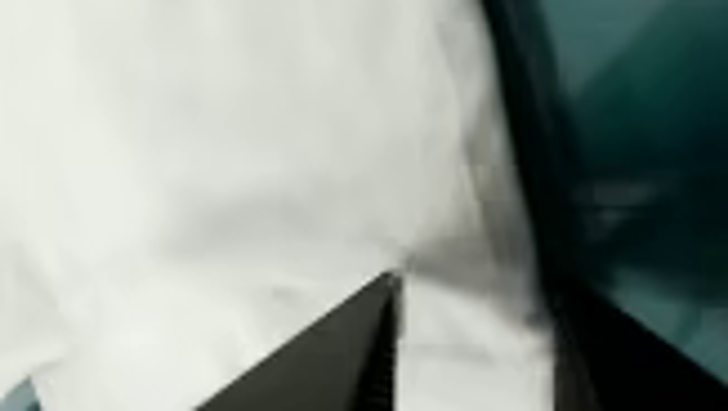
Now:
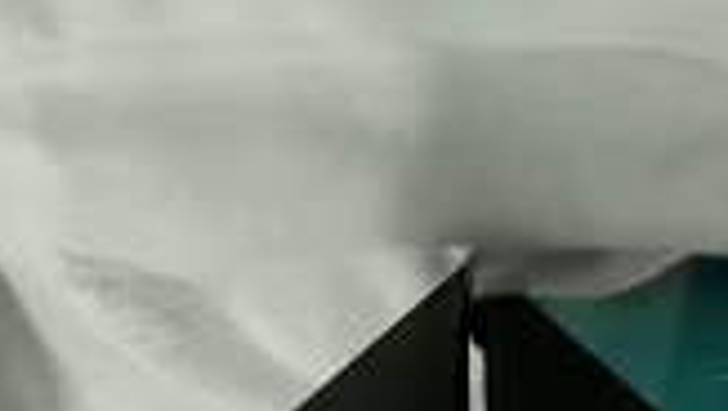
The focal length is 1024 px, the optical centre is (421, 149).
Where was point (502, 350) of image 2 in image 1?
on the gripper
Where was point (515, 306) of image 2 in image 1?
on the gripper
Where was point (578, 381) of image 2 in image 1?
on the gripper
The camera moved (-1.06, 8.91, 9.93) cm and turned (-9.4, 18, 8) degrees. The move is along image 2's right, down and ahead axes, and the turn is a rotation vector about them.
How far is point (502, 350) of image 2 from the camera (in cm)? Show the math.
Match in image 1: it moves with the camera, so can't triangulate
Depth: about 13.6 cm
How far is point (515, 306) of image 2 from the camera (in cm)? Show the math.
Match in image 1: it moves with the camera, so can't triangulate
Depth: about 15.3 cm
